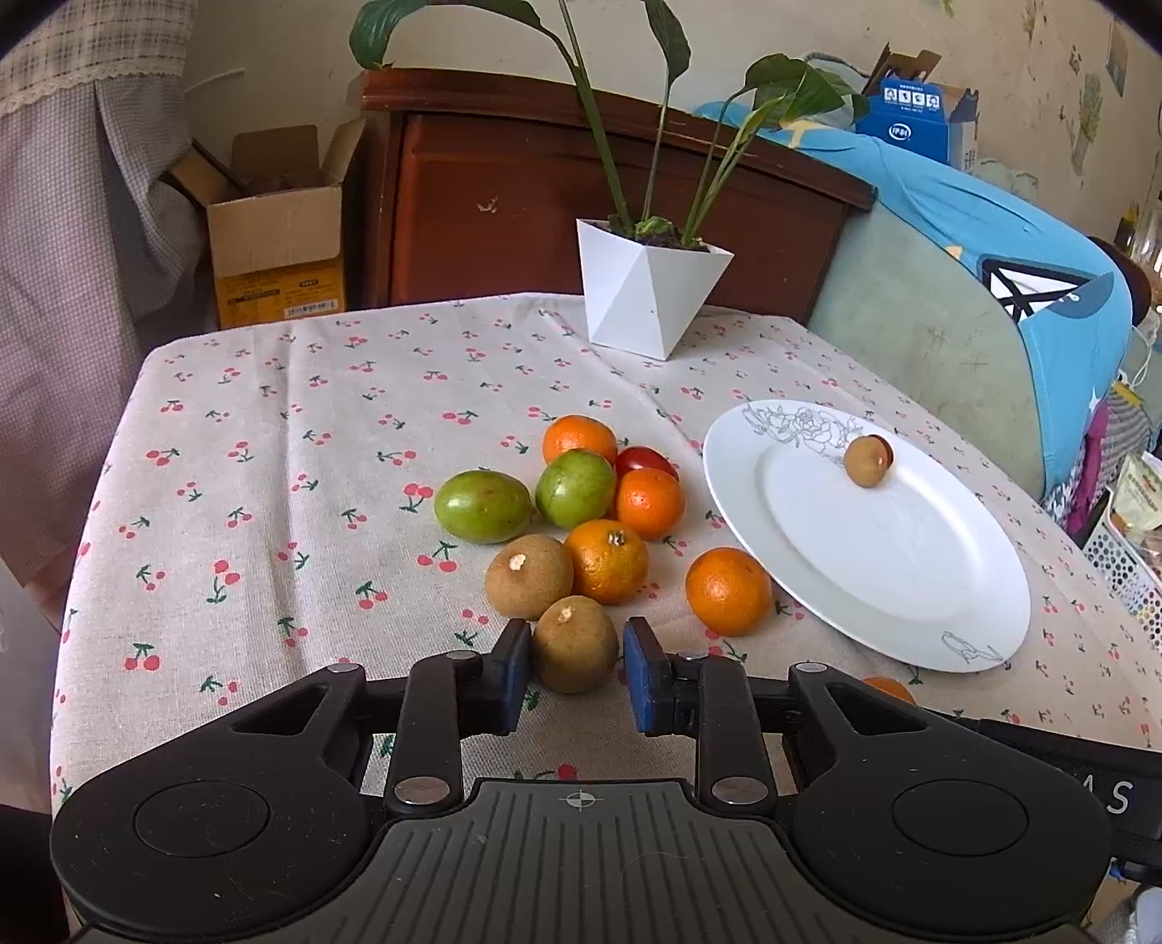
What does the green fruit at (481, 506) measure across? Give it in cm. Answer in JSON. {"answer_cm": 3.6}
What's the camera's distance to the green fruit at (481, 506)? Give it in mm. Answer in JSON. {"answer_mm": 190}
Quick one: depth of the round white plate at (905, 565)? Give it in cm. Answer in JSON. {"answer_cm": 23.7}
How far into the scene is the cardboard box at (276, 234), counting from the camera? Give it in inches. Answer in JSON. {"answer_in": 14.7}
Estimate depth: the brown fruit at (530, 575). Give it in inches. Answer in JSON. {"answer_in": 6.5}
